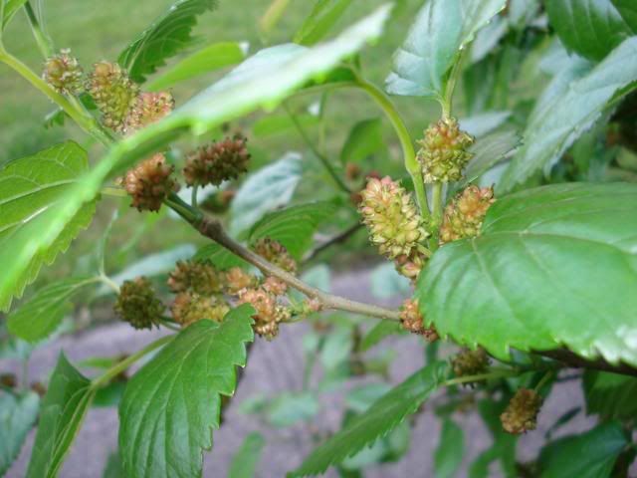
Does the young leaf near x=198, y=65 appear closer to the camera than the mulberry near x=217, y=162 in this picture? Answer yes or no.
no
I need the actual distance from the green leaf near x=374, y=420 to the mulberry near x=217, y=162, not the on-screen one.
approx 8.6 centimeters
How far away from the viewer does the unripe green mulberry near x=391, y=218 sit?
It's about 27.3 centimeters away.
Please report the distance between the lens and the green leaf near x=374, y=420.
32.2 centimeters or so.
Of pixel x=247, y=197 and the brown branch near x=292, y=280, which is a longer way from the camera?
Pixel x=247, y=197 is further.
Looking at this photo, is pixel x=68, y=85 or pixel x=598, y=229 farther from where the picture was taken?
It would be pixel x=68, y=85.
does pixel x=45, y=197 sit further than 10 centimeters away from the lens
Answer yes or no.
yes
